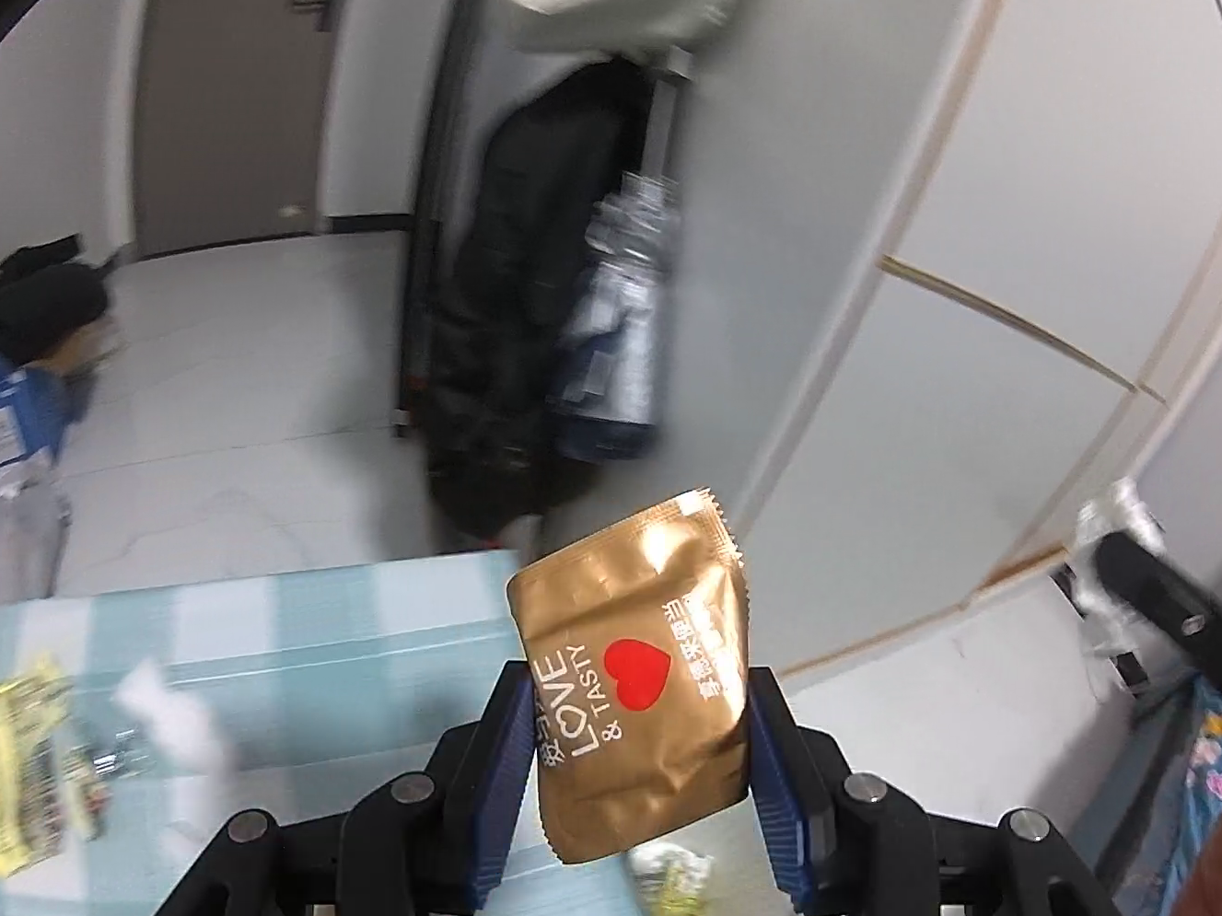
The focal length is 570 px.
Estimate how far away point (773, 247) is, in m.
0.314
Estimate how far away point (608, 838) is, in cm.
10.1
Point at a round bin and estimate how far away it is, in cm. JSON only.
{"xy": [710, 892], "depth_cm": 56.7}
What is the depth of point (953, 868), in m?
0.061
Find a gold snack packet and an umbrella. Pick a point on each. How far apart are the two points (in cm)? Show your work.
Gold snack packet: pixel (636, 689), depth ≈ 10.7 cm
Umbrella: pixel (616, 338), depth ≈ 38.8 cm
Gap in the image plane ≈ 17.6 cm
Depth gap = 38.8 - 10.7 = 28.1 cm
Straight-line distance = √(gap in the image plane² + depth gap²) = √(17.6² + 28.1²) = 33.2 cm
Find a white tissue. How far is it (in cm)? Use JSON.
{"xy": [176, 717], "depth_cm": 22.1}
